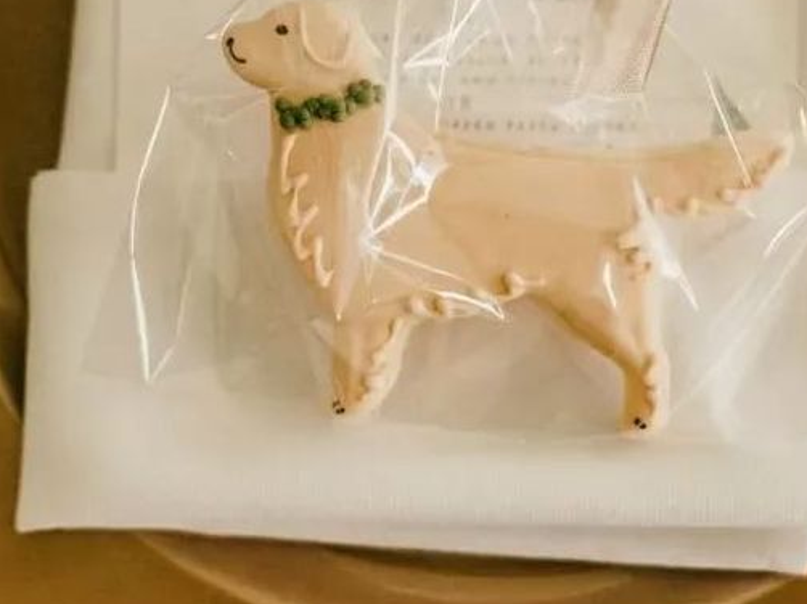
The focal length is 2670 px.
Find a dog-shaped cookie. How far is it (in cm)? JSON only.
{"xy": [463, 212], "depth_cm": 48.3}
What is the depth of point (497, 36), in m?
0.498
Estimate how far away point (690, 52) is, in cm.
50.2
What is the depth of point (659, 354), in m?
0.484
